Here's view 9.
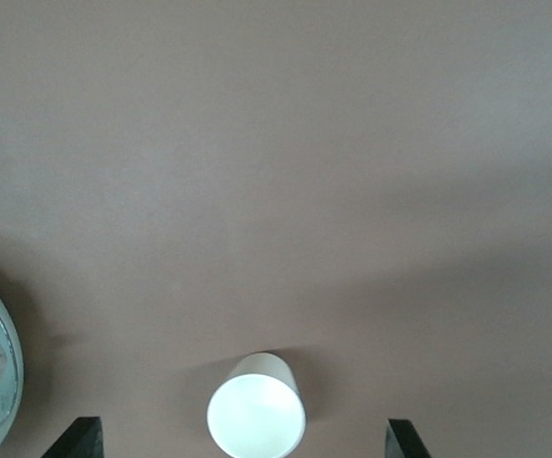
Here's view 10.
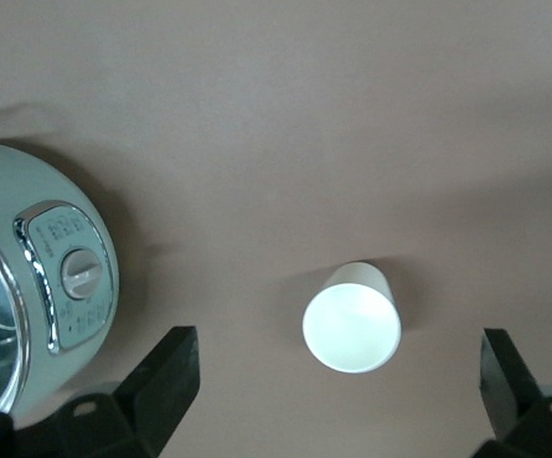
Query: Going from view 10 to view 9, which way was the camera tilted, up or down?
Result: up
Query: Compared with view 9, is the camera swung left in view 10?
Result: yes
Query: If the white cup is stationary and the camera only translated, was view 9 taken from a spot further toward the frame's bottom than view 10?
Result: no
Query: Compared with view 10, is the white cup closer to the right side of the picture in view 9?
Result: no
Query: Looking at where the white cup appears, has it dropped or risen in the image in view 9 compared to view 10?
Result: dropped
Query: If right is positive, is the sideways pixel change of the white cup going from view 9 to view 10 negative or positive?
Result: positive
